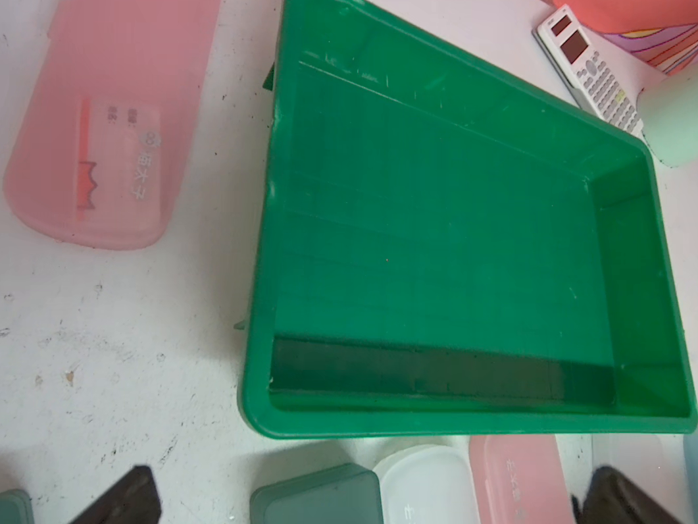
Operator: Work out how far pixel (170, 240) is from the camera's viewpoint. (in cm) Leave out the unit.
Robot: 25.4
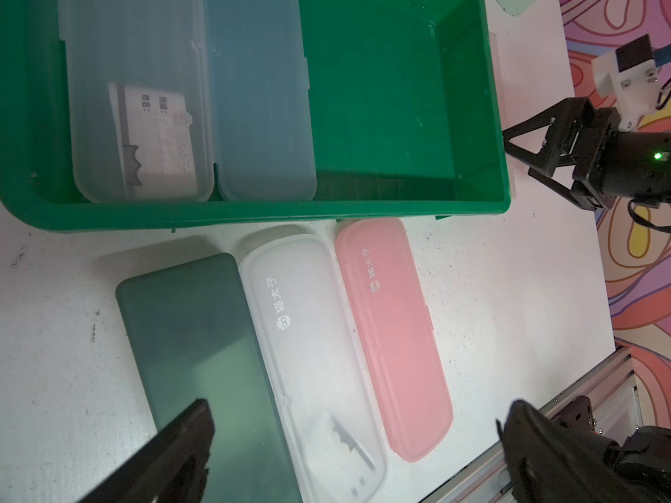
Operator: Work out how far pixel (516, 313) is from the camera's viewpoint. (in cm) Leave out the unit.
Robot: 39.4
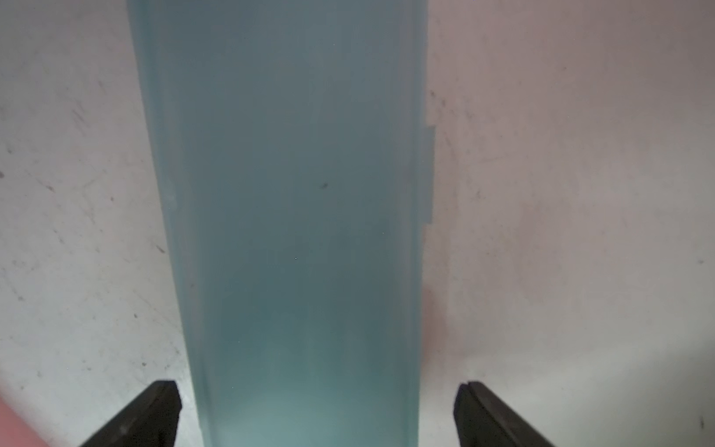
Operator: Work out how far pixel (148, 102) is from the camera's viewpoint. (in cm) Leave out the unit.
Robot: 9.0
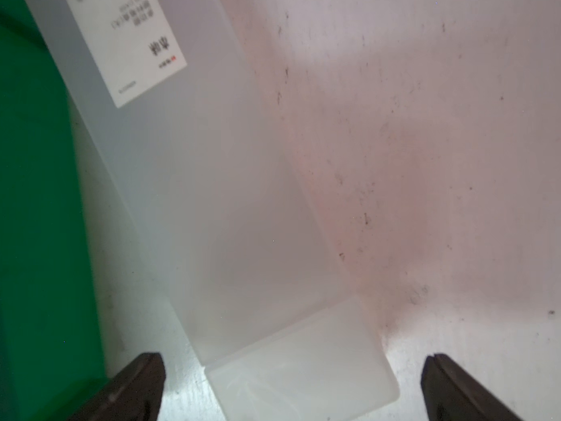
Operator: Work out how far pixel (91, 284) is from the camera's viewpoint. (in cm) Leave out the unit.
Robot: 14.2
